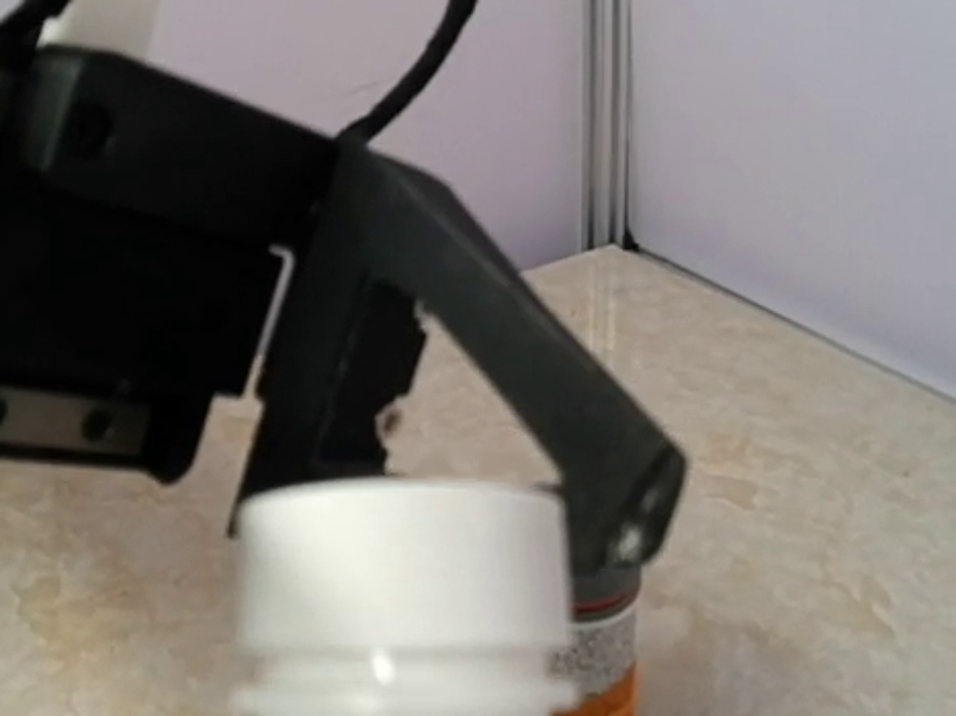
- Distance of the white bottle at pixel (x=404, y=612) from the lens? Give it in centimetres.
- 7 centimetres
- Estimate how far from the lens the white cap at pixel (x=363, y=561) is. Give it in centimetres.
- 7 centimetres
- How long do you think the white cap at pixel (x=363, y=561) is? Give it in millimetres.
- 26 millimetres
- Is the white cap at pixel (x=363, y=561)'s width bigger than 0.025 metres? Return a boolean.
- False
